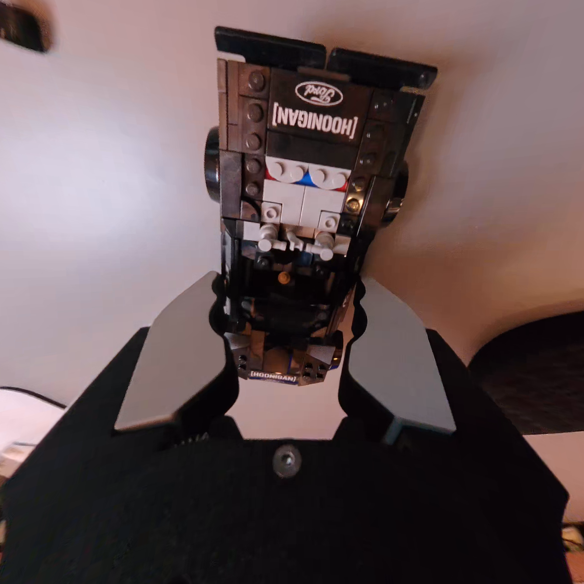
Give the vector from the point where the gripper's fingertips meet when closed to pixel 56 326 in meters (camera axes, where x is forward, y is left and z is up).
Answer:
(0.033, 0.168, -0.034)

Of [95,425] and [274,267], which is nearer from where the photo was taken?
[95,425]

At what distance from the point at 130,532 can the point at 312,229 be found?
0.325ft

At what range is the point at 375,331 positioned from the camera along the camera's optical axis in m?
0.087

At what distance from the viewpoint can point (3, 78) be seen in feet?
0.319

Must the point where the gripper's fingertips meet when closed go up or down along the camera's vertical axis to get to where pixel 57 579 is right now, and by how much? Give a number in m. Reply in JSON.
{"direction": "down", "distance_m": 0.052}

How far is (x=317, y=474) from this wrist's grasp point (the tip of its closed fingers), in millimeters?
106

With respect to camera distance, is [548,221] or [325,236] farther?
[548,221]

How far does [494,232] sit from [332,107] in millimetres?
110

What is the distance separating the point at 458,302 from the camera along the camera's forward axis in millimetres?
156

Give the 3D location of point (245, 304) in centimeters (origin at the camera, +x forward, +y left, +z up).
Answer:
(12.5, 2.4, -0.6)

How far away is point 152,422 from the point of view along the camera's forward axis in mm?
59

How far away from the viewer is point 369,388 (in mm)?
68

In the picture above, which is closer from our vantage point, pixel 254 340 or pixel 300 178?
pixel 300 178

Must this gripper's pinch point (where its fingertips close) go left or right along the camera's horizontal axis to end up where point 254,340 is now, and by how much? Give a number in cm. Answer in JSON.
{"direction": "left", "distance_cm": 1.9}

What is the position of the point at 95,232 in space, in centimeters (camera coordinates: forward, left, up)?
(13.4, 10.7, 3.3)

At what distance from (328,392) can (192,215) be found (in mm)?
177

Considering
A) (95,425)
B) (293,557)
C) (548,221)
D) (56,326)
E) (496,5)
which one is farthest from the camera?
(56,326)

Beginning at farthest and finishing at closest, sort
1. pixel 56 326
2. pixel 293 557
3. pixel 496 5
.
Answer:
pixel 56 326 → pixel 496 5 → pixel 293 557

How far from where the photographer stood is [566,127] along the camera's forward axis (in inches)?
4.01

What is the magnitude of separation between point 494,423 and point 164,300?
6.67 inches

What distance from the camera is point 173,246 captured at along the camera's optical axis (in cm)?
13.8

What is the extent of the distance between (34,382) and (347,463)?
0.964 feet

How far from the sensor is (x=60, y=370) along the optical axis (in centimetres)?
20.6

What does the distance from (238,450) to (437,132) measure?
0.136 metres

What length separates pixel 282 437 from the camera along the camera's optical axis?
264 mm

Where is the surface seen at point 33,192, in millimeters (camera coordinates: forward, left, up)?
(122, 129, 50)
